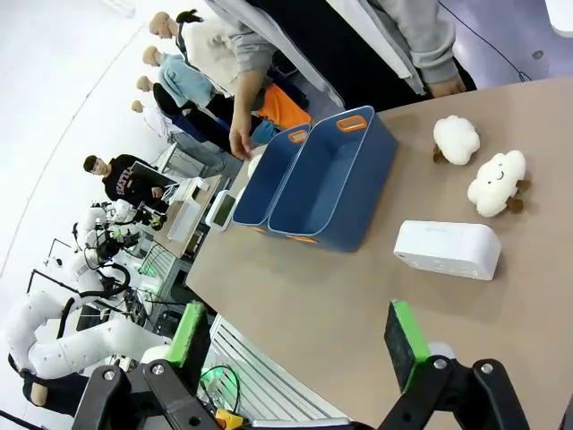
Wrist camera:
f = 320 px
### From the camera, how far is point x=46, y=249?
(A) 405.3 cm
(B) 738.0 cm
(A) 405.3 cm

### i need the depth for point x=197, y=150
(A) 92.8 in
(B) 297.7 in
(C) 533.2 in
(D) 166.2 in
(D) 166.2 in

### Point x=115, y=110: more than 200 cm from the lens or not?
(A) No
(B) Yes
(B) Yes

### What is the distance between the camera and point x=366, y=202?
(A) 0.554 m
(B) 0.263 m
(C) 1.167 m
(A) 0.554 m

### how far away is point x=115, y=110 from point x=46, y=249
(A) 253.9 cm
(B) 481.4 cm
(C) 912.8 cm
(A) 253.9 cm

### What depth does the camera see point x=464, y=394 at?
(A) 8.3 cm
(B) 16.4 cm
(A) 8.3 cm

